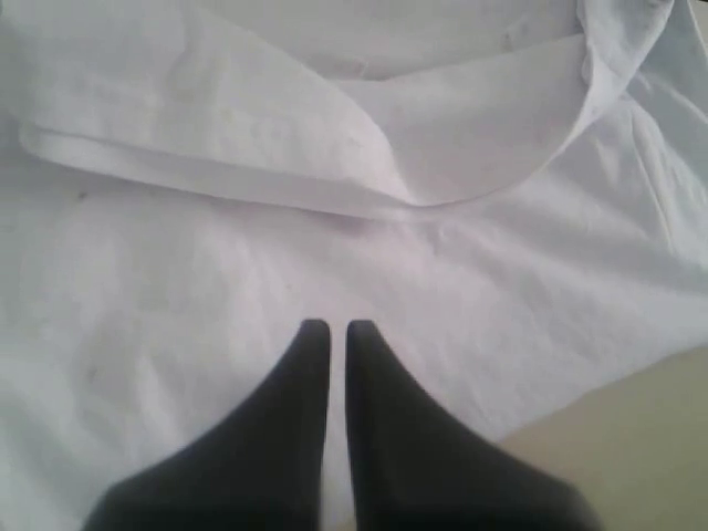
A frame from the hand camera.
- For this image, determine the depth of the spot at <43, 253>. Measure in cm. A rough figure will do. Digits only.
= 21
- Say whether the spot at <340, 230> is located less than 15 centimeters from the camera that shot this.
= no
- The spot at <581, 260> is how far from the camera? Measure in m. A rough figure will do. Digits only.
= 0.31
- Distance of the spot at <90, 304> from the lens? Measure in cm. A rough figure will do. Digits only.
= 21
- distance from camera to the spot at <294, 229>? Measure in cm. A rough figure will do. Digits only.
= 25
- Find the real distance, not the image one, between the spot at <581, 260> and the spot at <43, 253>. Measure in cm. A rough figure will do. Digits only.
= 27
